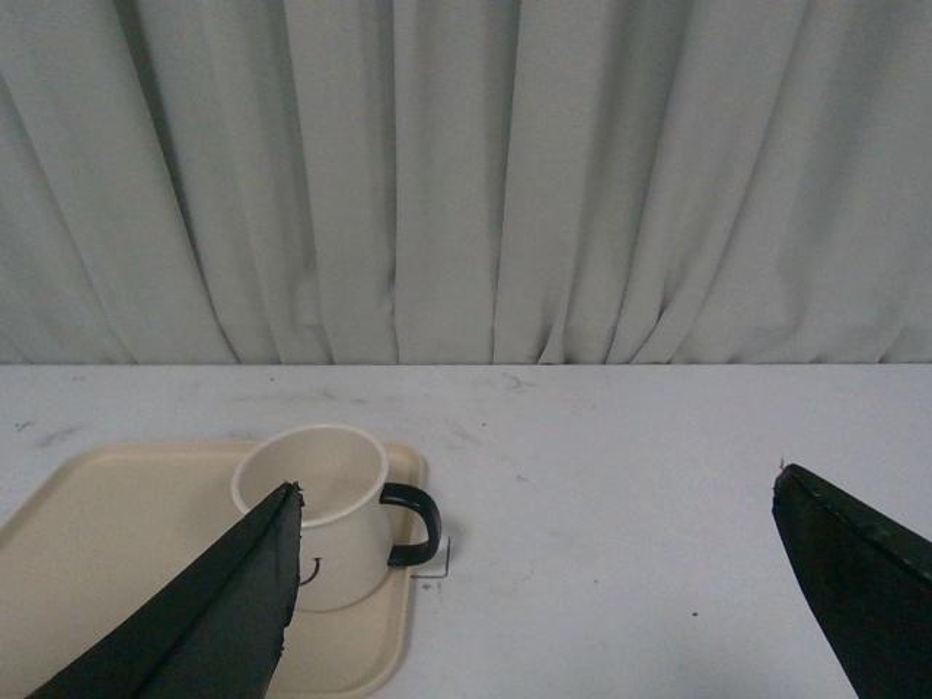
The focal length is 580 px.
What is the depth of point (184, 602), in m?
0.073
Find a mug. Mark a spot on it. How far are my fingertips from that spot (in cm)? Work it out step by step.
Where the fingertips would meet: at (512, 487), depth ≈ 10.0 cm
Mug: at (338, 465), depth ≈ 41.6 cm
Ahead = object depth - fingertip depth = 41.6 - 10.0 = 31.6 cm
Right of the fingertips ≈ -10.0 cm
Down from the fingertips ≈ 5.5 cm
Distance = sqrt(ahead^2 + right^2 + down^2) = sqrt(31.6^2 + (-10.0)^2 + 5.5^2) = 33.6 cm
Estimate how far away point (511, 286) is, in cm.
56.3
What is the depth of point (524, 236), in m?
0.525
